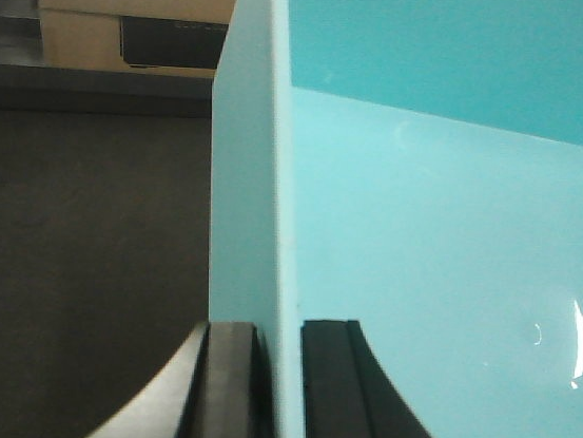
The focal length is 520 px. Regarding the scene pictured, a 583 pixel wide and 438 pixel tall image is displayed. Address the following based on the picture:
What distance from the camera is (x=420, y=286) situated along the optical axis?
9.20 inches

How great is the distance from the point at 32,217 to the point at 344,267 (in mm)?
573

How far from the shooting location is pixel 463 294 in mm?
238

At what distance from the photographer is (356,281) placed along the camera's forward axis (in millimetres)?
227

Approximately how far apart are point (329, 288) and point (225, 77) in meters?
0.098

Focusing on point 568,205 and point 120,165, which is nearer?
point 568,205

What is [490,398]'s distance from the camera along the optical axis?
226mm

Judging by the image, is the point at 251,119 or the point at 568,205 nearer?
the point at 251,119

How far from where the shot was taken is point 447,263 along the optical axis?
0.789 feet

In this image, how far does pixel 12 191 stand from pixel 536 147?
65.3cm

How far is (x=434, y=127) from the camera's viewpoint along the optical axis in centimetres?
26.5

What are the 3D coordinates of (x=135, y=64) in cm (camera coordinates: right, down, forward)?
(-25.6, -25.3, 84.6)

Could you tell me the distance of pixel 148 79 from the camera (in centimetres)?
80.6

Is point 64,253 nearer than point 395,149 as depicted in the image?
No

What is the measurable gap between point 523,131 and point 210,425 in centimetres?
25.5

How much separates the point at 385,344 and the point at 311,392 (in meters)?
0.143

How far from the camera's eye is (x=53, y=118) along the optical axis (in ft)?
2.636

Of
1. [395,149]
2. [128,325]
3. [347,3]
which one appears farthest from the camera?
[128,325]

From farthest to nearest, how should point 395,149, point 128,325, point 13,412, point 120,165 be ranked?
point 120,165 > point 128,325 > point 13,412 > point 395,149

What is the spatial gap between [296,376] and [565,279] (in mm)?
214

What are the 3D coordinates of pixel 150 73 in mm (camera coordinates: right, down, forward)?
(-225, -232, 821)

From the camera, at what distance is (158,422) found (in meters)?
0.076

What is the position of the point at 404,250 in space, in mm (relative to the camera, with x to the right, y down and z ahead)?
(50, 14, 237)
